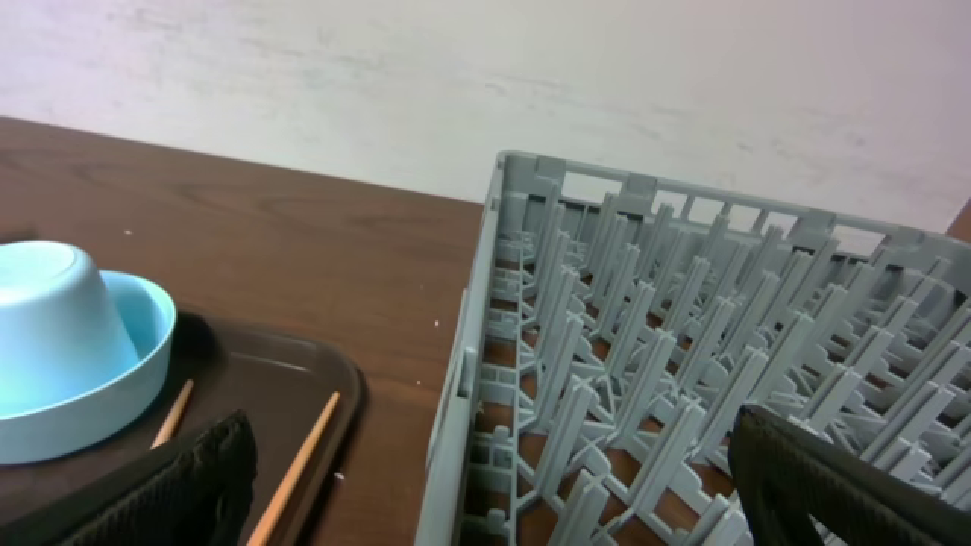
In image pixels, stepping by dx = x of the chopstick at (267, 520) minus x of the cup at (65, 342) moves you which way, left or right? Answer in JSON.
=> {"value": "right"}
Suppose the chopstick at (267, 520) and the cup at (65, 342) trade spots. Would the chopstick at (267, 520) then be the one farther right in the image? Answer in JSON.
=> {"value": "no"}
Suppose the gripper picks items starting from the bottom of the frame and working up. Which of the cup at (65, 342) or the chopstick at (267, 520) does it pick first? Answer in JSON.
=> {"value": "the chopstick"}
